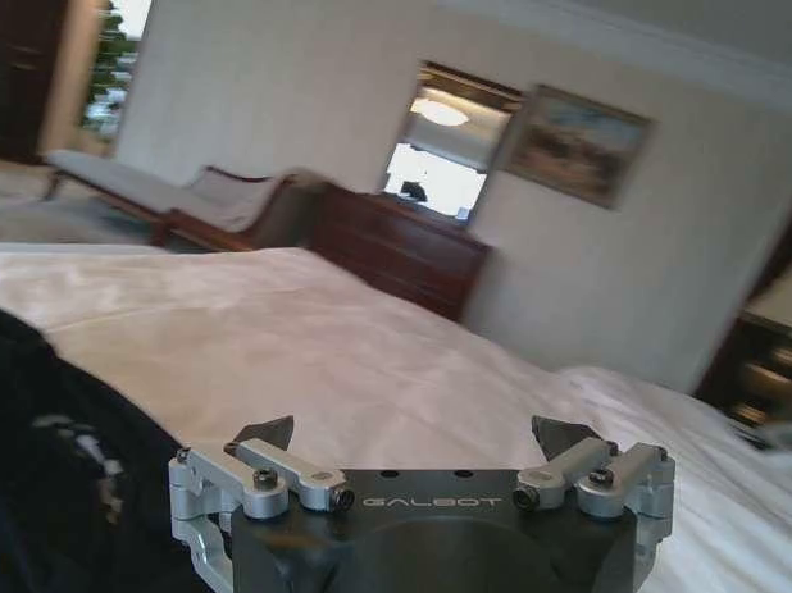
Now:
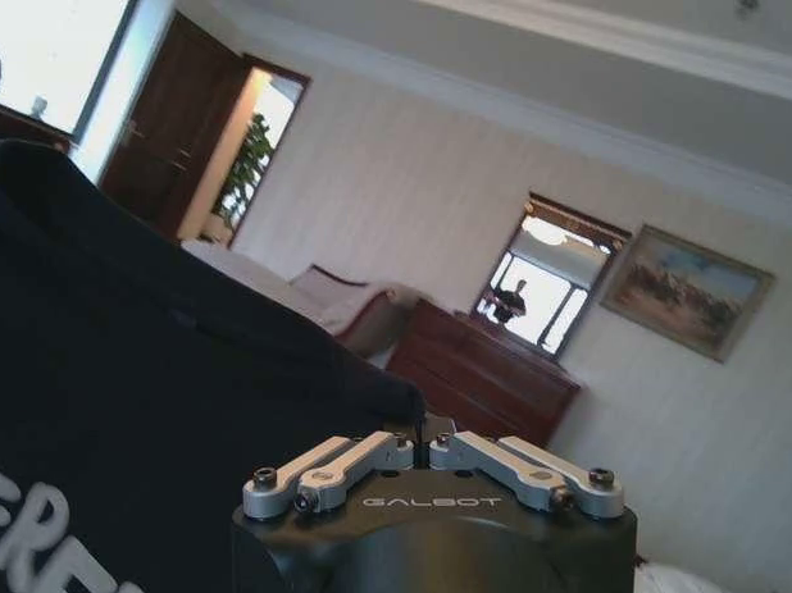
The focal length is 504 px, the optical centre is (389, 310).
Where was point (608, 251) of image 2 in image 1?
[506, 115]
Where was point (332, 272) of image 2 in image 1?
[229, 171]
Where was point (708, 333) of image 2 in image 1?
[599, 183]
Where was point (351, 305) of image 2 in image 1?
[255, 200]
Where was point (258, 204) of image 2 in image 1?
[133, 109]
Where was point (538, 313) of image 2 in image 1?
[445, 185]
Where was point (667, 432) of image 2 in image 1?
[570, 281]
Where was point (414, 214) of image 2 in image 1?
[307, 98]
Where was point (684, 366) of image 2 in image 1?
[581, 218]
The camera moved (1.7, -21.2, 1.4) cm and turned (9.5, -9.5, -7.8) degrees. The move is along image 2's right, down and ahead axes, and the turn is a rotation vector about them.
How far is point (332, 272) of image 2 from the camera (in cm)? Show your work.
Match in image 1: (229, 171)
Lens distortion: small
With the camera's turn undone = (229, 171) rotated by (-9.5, 9.5, 7.8) degrees = (334, 247)
Parallax in y = 247 - 272 = -25 px
Pixels from centre = 247 - 310 = -63 px
Depth = (focal length × move down - pixels from centre × move ahead) / parallax = (504 × (-21.2) - (-63) × 1.4) / (-25) = (-10684.8 - (-88.2)) / (-25) = -10596.6 / (-25) = 423.9 cm
